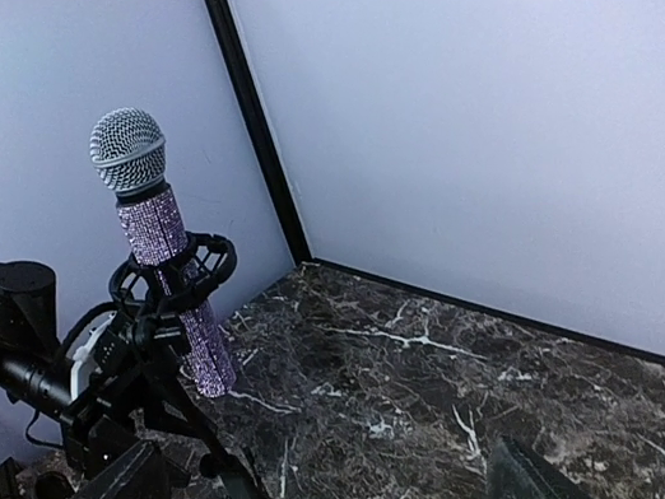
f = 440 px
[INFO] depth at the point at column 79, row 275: 634 mm
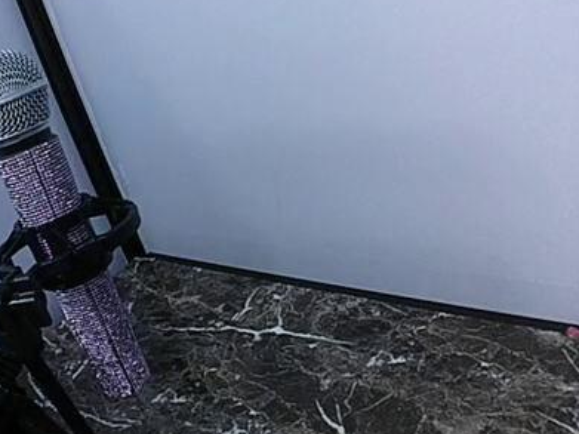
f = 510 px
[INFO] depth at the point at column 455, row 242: 564 mm
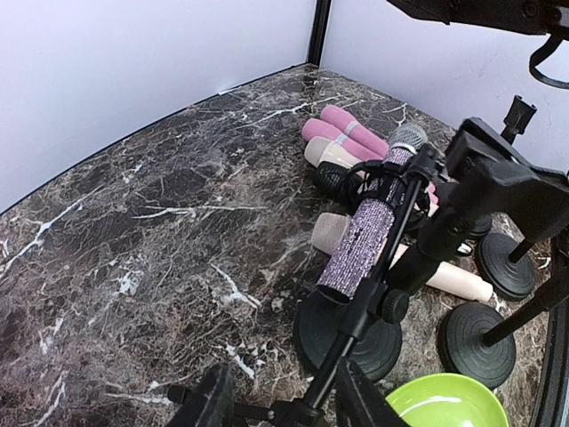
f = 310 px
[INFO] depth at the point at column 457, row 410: 213 mm
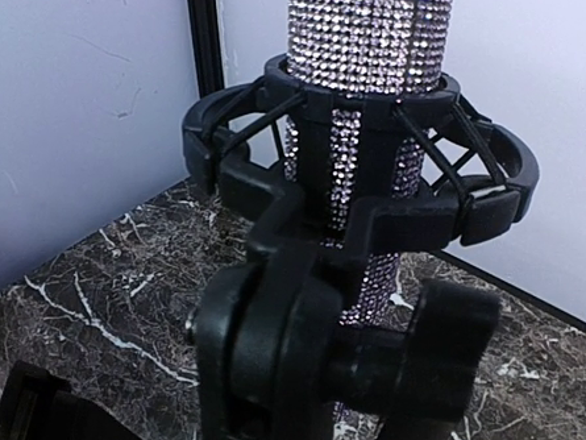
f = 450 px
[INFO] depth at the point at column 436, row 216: 94 mm
